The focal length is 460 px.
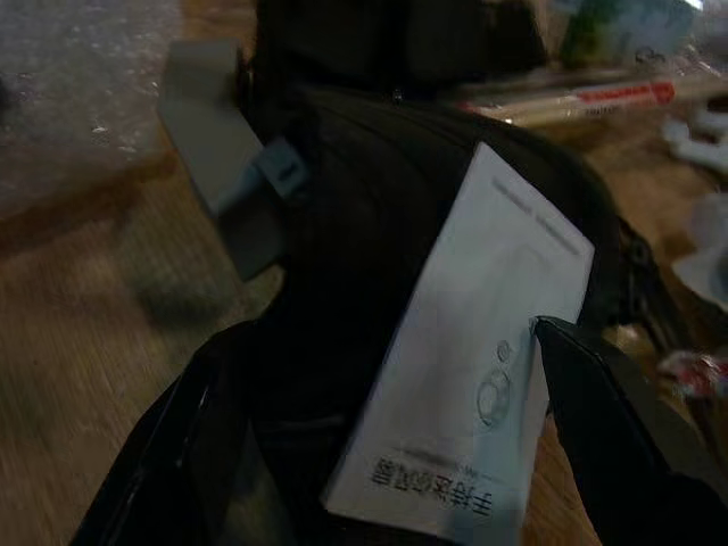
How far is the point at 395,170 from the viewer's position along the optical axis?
0.321ft

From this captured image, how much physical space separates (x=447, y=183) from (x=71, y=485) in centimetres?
12.4

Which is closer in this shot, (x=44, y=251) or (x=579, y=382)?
(x=579, y=382)

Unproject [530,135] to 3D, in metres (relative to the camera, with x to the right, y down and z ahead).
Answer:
(0.045, -0.034, 0.124)

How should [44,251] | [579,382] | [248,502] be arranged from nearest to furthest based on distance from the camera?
[579,382] → [248,502] → [44,251]

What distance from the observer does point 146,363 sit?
0.143m

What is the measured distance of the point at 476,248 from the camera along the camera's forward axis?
0.102 meters

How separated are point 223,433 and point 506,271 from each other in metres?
0.069

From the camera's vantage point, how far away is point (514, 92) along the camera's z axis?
0.158 meters

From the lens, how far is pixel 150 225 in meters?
0.174

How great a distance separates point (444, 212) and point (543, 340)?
0.038 meters

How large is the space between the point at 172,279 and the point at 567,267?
0.417 feet

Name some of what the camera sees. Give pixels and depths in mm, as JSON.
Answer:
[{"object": "black bag", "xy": [375, 216], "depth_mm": 96}]

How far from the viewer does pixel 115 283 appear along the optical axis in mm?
162

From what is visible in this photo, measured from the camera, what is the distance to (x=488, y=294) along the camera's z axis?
0.335 ft

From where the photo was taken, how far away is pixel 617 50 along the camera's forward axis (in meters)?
0.156

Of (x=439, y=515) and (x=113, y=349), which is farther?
(x=113, y=349)

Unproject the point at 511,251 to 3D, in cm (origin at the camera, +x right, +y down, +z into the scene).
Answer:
(3.5, -0.3, 10.8)
